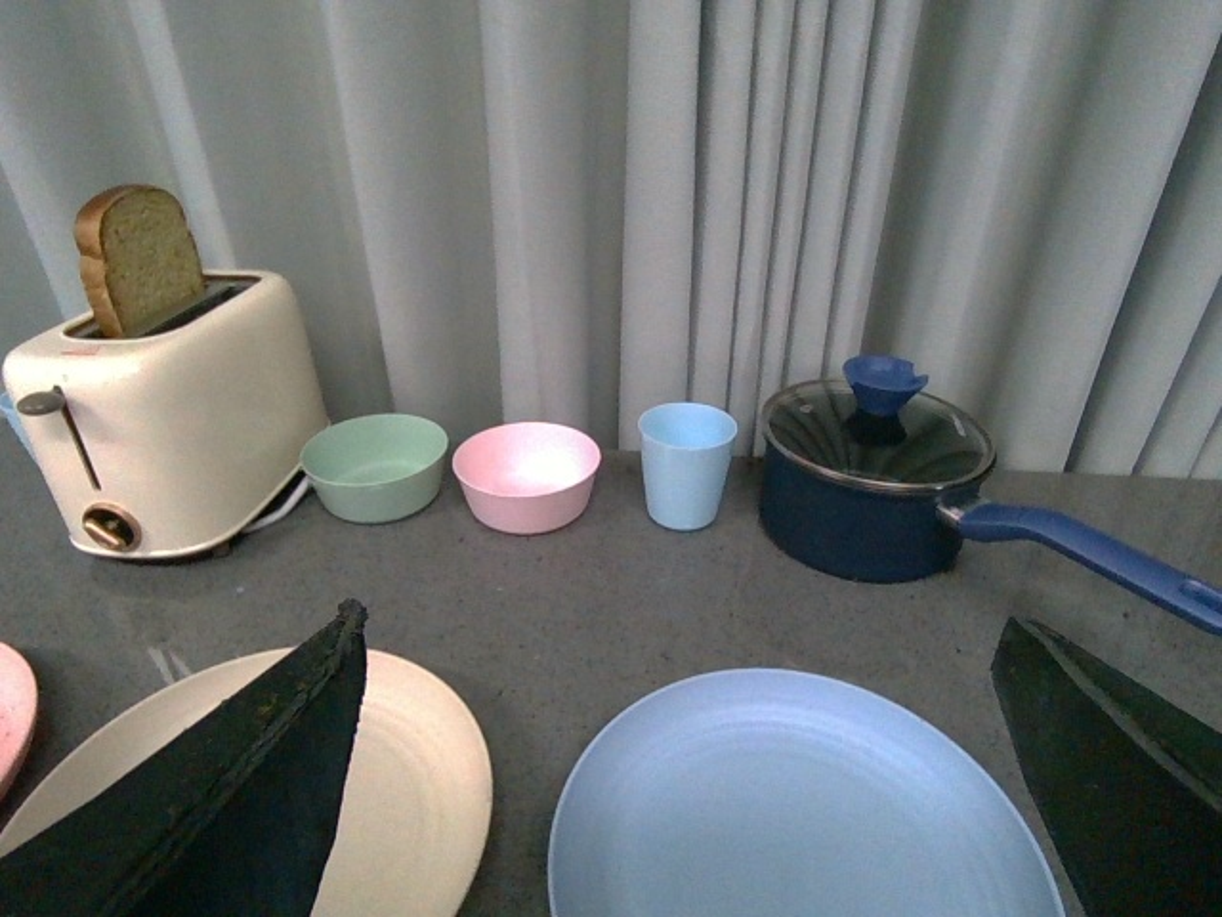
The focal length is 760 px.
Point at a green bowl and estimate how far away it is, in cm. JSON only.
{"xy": [375, 467], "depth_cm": 65.8}
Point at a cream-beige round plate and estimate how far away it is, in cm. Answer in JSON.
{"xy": [417, 791], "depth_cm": 37.9}
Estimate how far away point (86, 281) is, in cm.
51.3
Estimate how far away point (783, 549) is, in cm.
57.9
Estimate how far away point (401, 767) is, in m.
0.39
